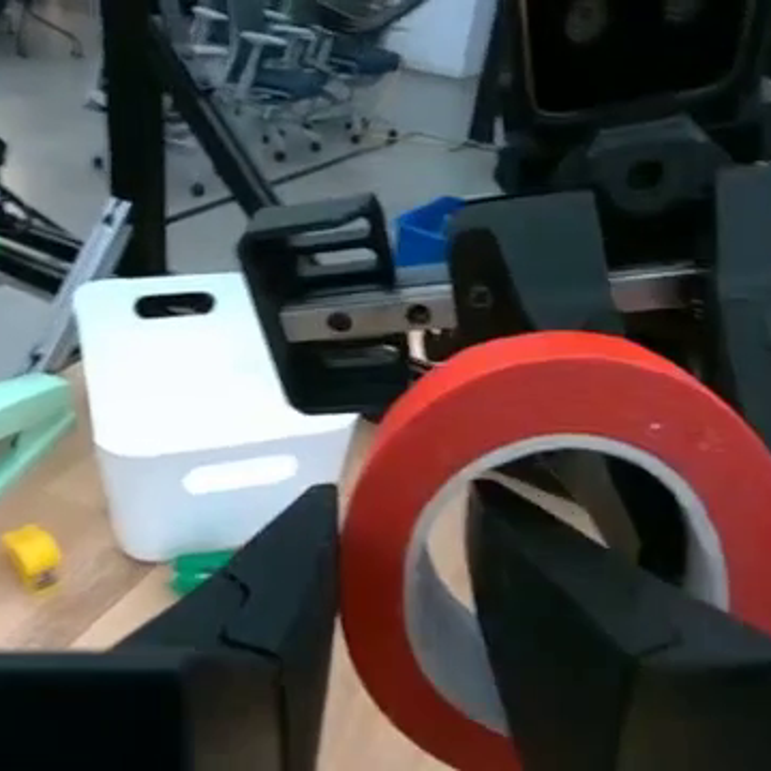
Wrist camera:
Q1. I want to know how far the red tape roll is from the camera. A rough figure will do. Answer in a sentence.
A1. The photo places the red tape roll at a depth of 3 inches.

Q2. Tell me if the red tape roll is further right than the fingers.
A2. Yes.

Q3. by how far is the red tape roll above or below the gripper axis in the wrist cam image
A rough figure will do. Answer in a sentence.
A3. The vertical component of the red tape roll's offset from the gripper axis, in the wrist image, is 1 inch up.

